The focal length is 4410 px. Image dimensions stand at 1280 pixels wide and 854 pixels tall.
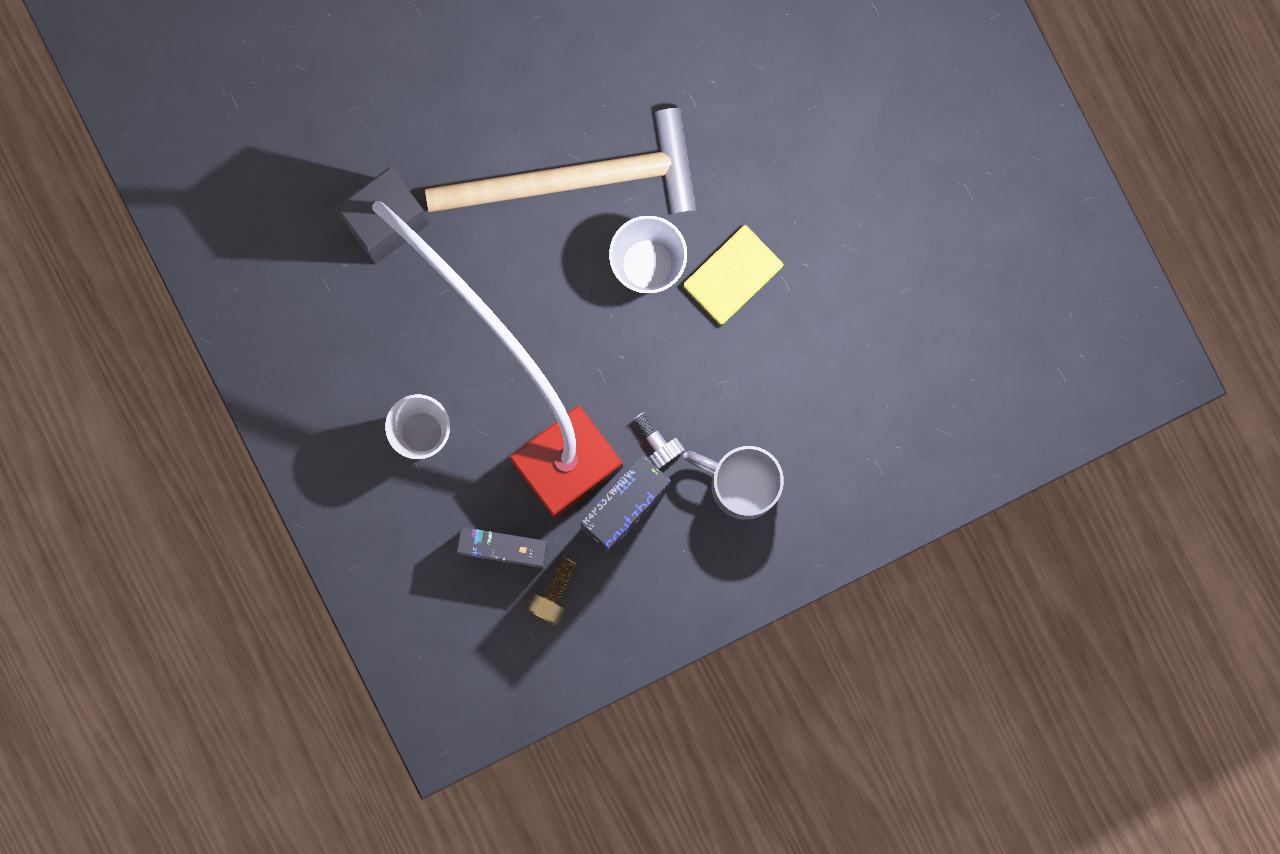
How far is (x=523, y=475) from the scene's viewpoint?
4567mm

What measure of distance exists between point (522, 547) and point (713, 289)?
0.34 meters

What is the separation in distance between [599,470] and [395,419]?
0.725 feet

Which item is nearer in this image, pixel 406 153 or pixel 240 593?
pixel 406 153

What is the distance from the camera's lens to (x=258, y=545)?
5.41 metres

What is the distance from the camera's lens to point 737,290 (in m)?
4.64

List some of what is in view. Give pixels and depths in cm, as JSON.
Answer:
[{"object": "hammer", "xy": [587, 175], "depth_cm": 465.3}]

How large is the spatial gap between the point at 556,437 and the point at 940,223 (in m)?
0.48

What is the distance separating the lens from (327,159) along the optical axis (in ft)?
15.35

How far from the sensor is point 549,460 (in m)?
4.57

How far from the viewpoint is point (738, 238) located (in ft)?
15.24

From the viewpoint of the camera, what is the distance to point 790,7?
469.0 centimetres

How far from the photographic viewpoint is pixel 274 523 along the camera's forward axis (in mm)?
5409

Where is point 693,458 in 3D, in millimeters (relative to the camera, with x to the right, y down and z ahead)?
(55, 33, 4570)

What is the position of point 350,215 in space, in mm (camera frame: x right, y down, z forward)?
(-297, -217, 4522)

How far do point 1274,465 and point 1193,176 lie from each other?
14.56 inches
